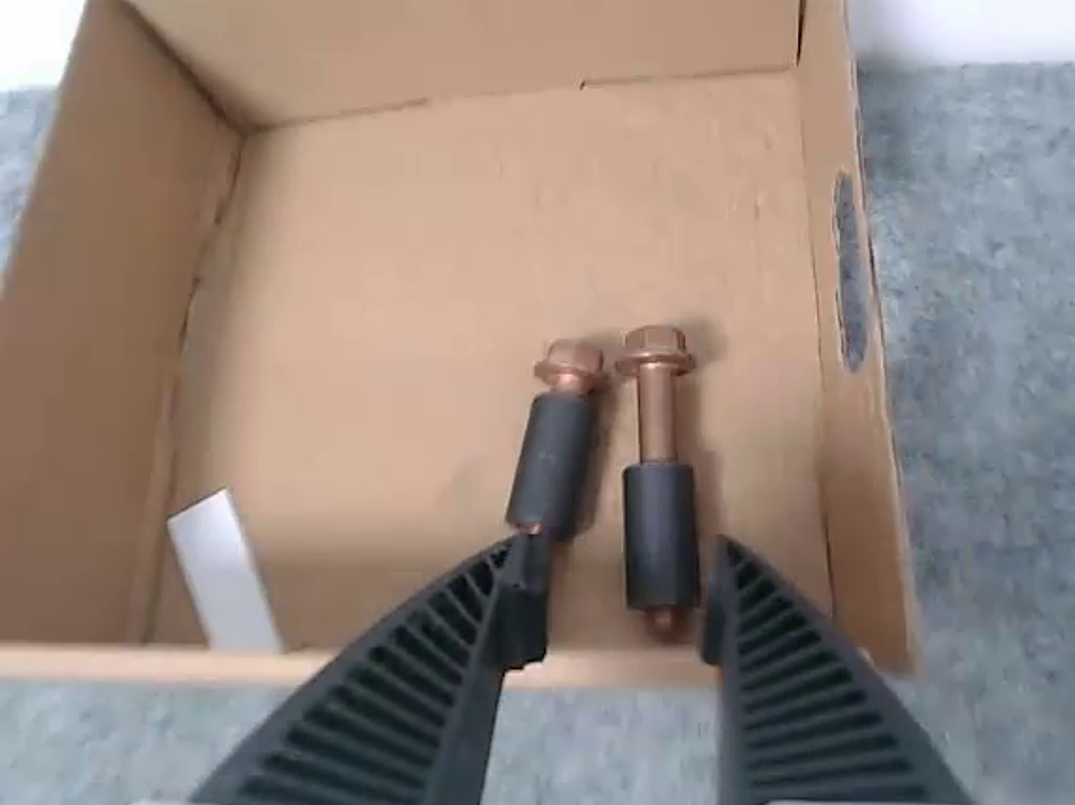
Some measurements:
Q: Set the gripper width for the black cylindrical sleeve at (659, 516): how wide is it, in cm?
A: 1.8 cm.
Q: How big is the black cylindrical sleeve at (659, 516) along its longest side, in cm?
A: 3.5 cm.
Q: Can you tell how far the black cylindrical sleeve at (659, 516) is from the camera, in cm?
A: 20.3 cm.
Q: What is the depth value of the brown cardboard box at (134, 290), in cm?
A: 23.3 cm.
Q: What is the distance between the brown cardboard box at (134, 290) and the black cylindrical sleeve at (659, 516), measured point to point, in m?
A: 0.156 m.
